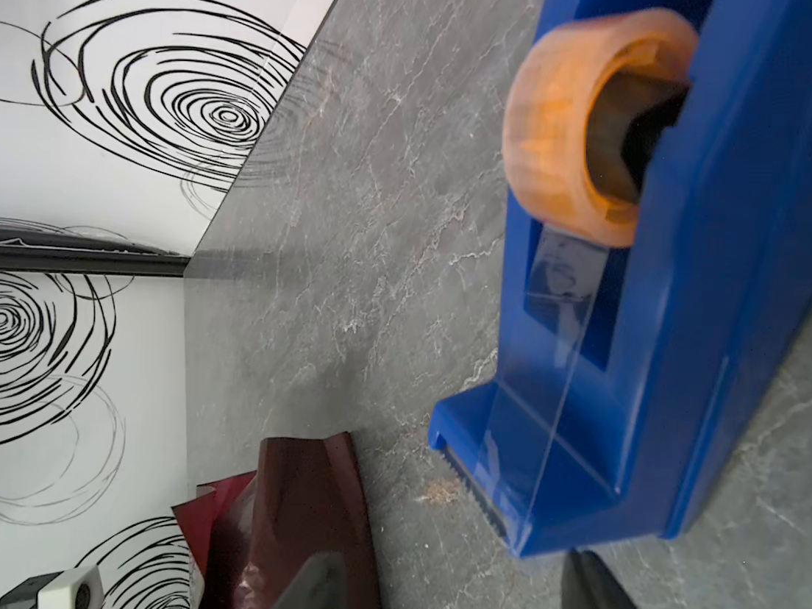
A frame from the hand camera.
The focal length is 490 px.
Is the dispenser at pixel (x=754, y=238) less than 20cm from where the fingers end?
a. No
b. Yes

b. Yes

